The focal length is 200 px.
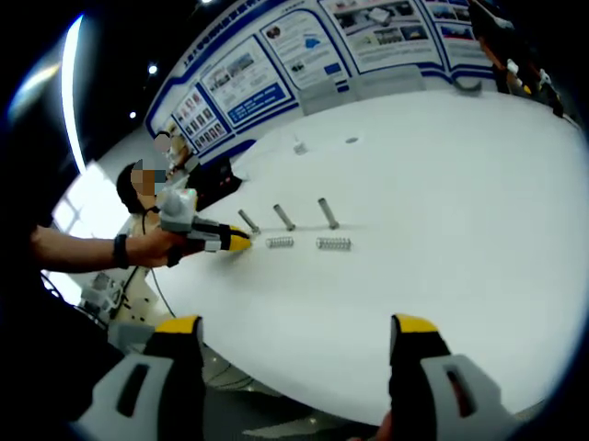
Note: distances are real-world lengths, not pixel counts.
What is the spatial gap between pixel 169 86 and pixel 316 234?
3815mm

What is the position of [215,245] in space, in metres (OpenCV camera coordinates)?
(-0.149, 0.033, 0.329)

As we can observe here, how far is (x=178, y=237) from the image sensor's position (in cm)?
29.6

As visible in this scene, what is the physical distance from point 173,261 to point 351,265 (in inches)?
12.31

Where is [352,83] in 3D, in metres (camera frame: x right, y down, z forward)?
(0.303, -0.792, 0.808)

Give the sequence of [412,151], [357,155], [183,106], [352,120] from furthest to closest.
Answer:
[183,106] → [352,120] → [357,155] → [412,151]

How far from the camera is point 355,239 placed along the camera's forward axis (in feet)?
0.896

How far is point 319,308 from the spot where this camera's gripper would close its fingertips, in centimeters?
10.8

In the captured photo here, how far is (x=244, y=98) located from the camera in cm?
214.6

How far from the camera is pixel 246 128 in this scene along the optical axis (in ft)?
8.400

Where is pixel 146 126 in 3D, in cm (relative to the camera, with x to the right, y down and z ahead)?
(-353.8, -238.8, 302.9)

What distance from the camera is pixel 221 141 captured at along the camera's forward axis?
9.522ft

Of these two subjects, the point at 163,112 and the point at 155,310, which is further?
the point at 163,112

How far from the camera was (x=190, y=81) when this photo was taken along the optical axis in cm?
201.5

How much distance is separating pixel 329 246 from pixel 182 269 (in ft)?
1.356

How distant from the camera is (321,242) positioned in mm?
288

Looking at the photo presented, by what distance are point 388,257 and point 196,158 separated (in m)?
2.629

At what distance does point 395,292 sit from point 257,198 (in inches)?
16.64

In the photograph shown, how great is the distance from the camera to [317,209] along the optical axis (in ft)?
1.191

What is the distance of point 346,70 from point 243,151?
206.6cm

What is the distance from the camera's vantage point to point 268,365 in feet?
0.633

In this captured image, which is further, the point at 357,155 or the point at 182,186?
the point at 182,186

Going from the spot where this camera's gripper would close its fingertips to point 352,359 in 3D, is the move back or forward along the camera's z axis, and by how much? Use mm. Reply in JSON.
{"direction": "forward", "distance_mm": 36}

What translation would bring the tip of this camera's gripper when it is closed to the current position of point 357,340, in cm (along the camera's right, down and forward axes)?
(6.0, 5.9, 4.9)

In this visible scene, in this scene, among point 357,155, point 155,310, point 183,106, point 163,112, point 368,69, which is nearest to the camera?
point 357,155

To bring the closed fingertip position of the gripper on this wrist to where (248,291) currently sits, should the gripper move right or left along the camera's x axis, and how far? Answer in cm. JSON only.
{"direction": "left", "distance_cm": 8.3}

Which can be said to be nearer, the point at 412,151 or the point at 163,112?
the point at 412,151
